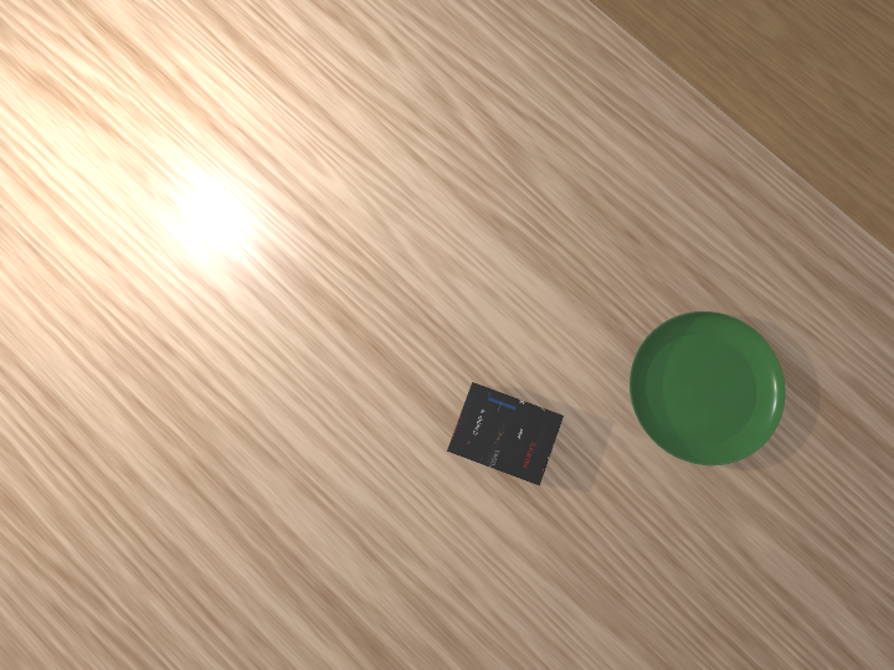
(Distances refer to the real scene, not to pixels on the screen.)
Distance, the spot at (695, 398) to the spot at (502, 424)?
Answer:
22.4 centimeters
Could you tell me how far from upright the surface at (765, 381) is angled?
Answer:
63 deg
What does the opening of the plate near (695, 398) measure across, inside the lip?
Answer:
16.8 centimeters
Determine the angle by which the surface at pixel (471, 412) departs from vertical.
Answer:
90 deg
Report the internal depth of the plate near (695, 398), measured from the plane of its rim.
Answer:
2.0 centimeters
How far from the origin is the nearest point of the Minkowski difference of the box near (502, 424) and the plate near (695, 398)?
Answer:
7.8 centimeters
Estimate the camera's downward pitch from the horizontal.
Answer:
81 deg
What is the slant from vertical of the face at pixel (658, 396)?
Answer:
90 deg
